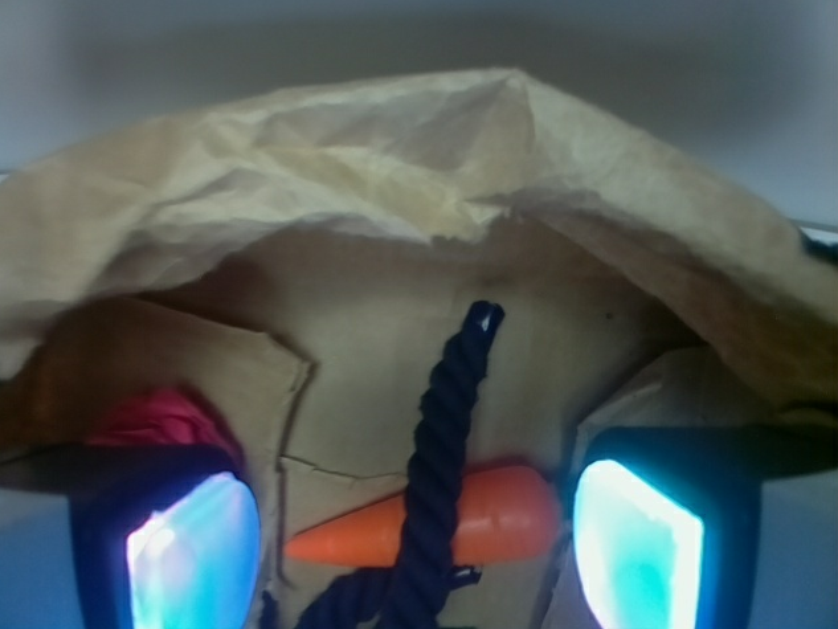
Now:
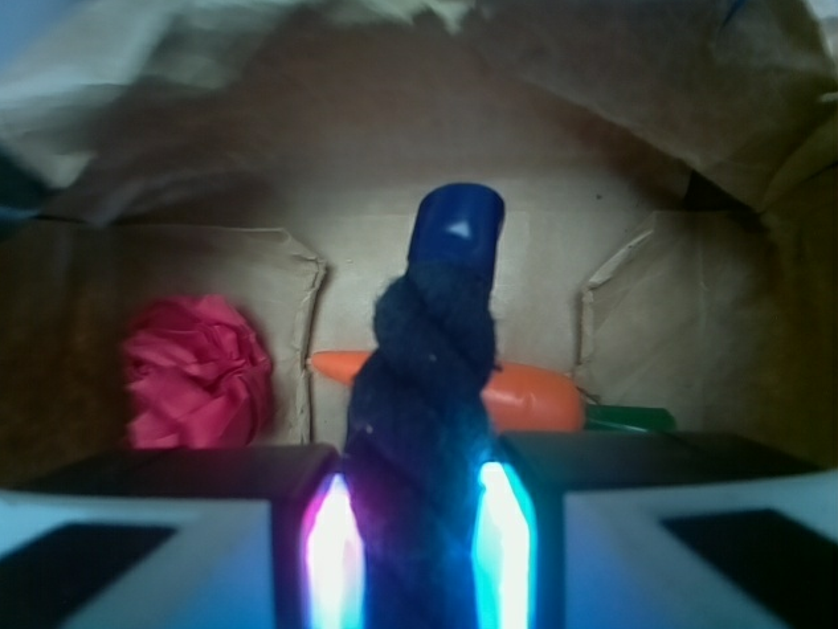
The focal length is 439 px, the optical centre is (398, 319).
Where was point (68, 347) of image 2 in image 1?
[30, 417]
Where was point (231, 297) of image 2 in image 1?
[205, 383]
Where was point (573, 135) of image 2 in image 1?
[592, 257]
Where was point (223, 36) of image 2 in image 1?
[194, 245]
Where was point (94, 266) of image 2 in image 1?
[58, 333]
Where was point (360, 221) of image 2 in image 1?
[351, 317]
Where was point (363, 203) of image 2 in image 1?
[356, 297]
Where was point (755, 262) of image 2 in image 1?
[756, 410]
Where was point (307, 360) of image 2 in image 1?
[283, 457]
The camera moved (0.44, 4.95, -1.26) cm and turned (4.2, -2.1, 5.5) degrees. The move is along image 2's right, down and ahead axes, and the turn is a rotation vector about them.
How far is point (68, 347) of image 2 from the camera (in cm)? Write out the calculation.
In image 1: (30, 417)
Lens distortion: too large to triangulate
Estimated depth ≈ 16.7 cm
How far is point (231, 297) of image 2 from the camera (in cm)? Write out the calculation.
In image 1: (205, 383)
Lens distortion: small
Without the rotation = (205, 383) rotated by (-4.2, 2.1, -5.5) degrees = (230, 433)
Disparity in y = 433 - 297 = 136 px
Pixels from centre = 433 - 319 = 114 px
Depth = (focal length · move down - pixels from centre · move ahead) / disparity = (439 · 4.95 - 114 · (-1.26)) / 136 = (2173.05 - (-143.64)) / 136 = 2316.69 / 136 = 17.0 cm
